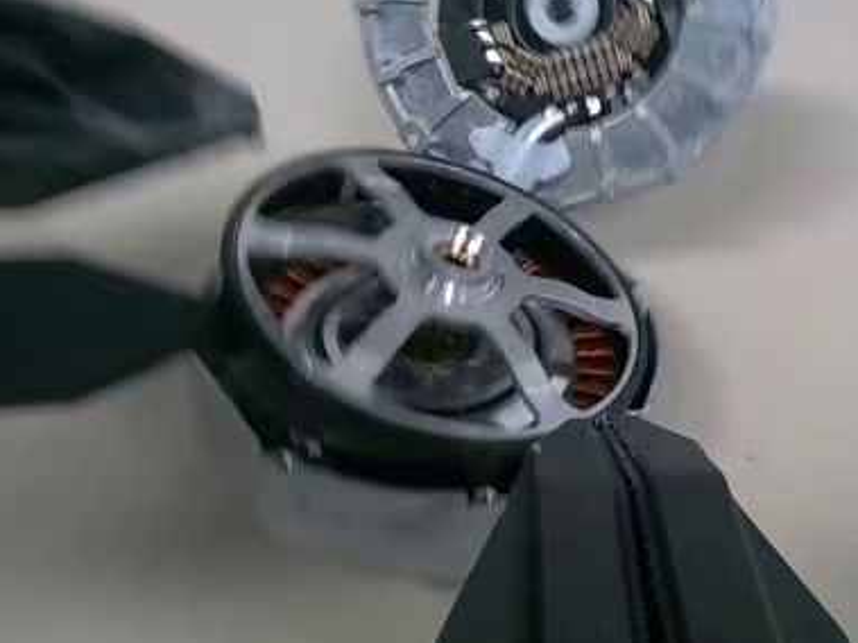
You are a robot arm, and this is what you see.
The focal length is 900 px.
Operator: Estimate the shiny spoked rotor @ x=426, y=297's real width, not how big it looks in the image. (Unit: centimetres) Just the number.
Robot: 8.7
